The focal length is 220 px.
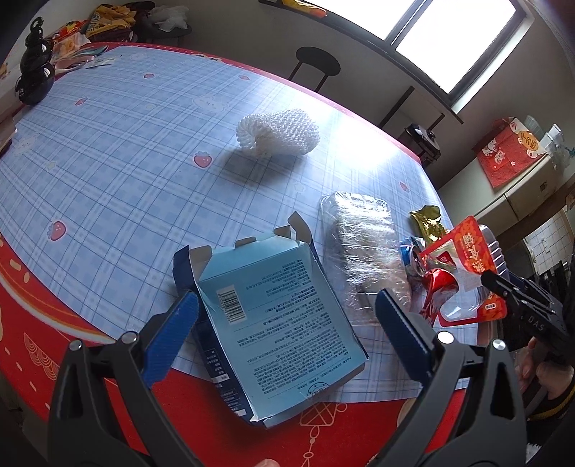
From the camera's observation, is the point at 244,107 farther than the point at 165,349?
Yes

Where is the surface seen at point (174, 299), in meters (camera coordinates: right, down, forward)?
(-0.102, 0.062, 0.176)

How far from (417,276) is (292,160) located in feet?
0.833

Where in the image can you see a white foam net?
(278,134)

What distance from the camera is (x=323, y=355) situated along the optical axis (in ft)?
0.559

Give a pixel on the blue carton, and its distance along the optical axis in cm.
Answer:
(276, 319), 17.9 cm

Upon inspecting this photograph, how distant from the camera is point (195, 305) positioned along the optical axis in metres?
0.105

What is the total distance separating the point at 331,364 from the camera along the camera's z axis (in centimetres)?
16.6

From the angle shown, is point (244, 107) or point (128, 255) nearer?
point (128, 255)

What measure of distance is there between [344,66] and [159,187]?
1318 mm

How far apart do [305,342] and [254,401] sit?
2.70 inches

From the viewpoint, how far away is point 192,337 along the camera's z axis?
0.165 metres

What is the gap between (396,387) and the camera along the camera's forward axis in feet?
0.676

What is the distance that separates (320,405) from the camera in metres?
0.171

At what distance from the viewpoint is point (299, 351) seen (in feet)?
0.554

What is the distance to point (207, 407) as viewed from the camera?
13.6 centimetres

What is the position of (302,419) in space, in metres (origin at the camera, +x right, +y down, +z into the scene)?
(0.015, 0.186, 0.158)

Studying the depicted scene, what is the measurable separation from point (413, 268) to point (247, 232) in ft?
0.746

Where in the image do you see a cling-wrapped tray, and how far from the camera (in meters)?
[366,251], 0.253 meters

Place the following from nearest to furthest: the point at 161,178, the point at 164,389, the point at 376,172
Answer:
the point at 164,389 < the point at 161,178 < the point at 376,172
